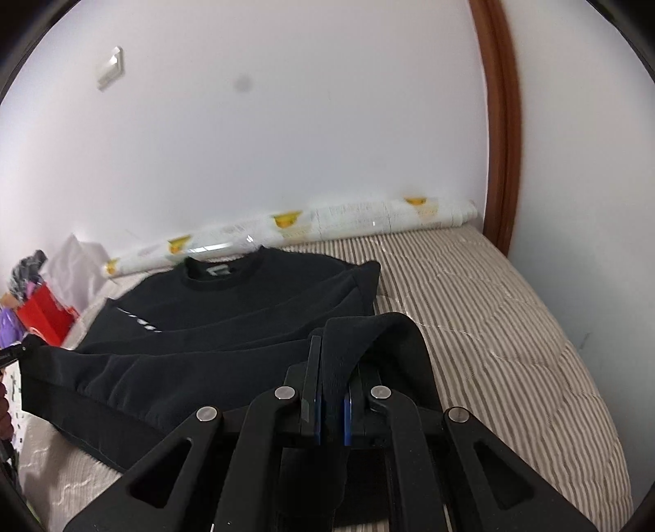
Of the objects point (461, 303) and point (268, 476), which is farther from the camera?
point (461, 303)

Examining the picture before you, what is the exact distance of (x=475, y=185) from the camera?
1.535 ft

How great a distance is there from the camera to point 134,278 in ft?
1.59

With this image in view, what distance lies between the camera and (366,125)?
39.9 centimetres

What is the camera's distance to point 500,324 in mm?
262

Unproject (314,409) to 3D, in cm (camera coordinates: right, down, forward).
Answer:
(-0.6, 4.0, 7.1)

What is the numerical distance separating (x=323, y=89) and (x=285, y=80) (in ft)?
0.24

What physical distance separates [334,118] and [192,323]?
408mm

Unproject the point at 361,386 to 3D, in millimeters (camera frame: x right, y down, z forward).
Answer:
(10, 37, 82)

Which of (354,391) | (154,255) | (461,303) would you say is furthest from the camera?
(154,255)

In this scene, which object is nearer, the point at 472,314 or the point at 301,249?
the point at 472,314

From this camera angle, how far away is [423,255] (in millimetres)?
401

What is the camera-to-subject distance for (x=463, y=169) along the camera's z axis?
1.471 feet

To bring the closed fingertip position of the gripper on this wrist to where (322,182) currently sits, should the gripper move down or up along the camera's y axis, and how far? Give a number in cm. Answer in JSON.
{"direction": "up", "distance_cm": 22.2}

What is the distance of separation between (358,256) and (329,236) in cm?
8.1

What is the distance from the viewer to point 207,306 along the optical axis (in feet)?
1.06

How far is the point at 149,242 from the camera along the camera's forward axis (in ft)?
1.62

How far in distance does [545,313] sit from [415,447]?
338 millimetres

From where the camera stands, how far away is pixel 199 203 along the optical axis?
18.26 inches

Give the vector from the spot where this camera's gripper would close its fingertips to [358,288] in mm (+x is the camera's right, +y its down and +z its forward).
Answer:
(28, -26, 160)

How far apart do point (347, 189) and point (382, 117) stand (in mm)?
160

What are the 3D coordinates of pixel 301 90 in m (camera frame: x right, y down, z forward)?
(-0.054, -0.333, 0.354)

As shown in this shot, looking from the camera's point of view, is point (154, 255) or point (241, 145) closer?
point (241, 145)

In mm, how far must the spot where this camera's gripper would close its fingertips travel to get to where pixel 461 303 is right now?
243

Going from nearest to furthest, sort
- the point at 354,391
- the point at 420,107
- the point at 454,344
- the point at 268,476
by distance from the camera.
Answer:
the point at 268,476 < the point at 354,391 < the point at 454,344 < the point at 420,107

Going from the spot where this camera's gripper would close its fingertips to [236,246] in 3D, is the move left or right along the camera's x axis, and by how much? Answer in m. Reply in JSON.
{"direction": "left", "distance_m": 0.191}

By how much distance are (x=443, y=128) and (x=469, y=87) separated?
0.12m
